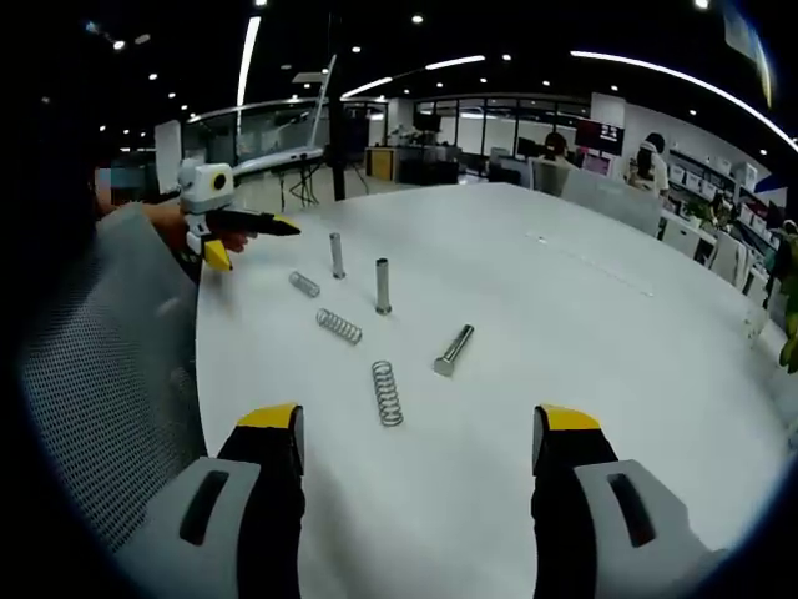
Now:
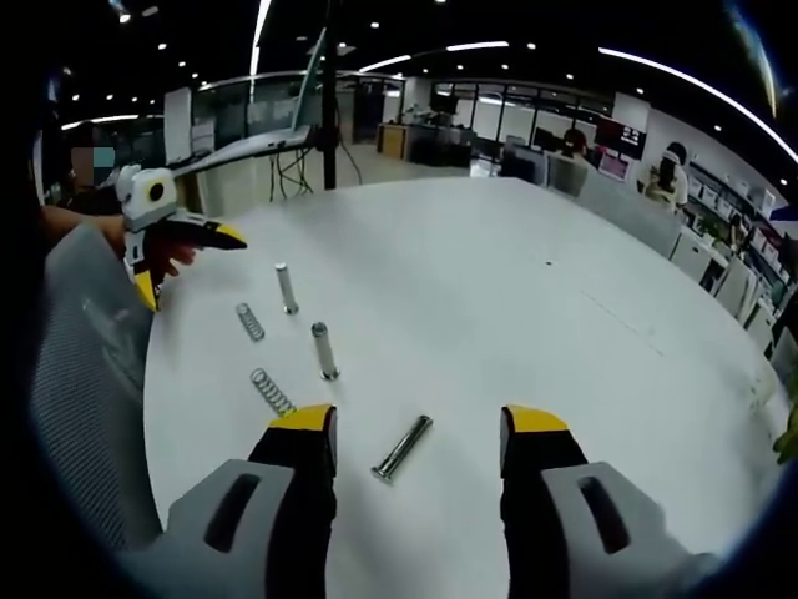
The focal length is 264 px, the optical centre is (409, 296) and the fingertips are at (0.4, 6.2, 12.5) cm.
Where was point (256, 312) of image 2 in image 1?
[307, 281]
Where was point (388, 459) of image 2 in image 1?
[449, 351]
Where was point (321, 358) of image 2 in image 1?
[379, 291]
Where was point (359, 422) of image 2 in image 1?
[415, 337]
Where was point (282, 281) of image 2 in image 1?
[334, 249]
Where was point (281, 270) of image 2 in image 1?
[333, 237]
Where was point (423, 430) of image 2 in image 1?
[467, 334]
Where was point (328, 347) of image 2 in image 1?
[387, 280]
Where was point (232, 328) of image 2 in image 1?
[287, 293]
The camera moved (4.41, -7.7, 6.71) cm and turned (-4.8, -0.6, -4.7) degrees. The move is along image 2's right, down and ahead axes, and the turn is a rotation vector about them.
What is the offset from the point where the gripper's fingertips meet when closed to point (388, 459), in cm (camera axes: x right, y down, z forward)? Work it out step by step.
In image 1: (449, 351)
Lens distortion: too large to triangulate
Depth ≈ 15.3 cm
Right of the camera ≈ -1.4 cm
Down from the camera ≈ 11.0 cm
Offset = (right, down, depth) - fingertips = (-1.4, 11.0, 15.3) - (0.4, 6.2, 12.5) = (-1.8, 4.8, 2.8) cm
Between the fingers? no
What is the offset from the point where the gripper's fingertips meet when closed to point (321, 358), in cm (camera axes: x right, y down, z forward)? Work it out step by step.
In image 1: (379, 291)
Lens distortion: small
With the camera's turn undone = (379, 291) rotated by (4.8, 0.6, 4.7) degrees = (383, 266)
Parallax in y = 266 - 358 = -92 px
Pixels from centre = 266 - 296 = -30 px
Depth = (focal length · move down - pixels from centre · move ahead) / parallax = (264 · (-7.7) - (-30) · 6.71) / (-92) = (-2032.8 - (-201.3)) / (-92) = -1831.5 / (-92) = 19.9 cm
Right of the camera ≈ -7.0 cm
Down from the camera ≈ 5.0 cm
Offset = (right, down, depth) - fingertips = (-7.0, 5.0, 19.9) - (0.4, 6.2, 12.5) = (-7.4, -1.2, 7.4) cm
Between the fingers? no
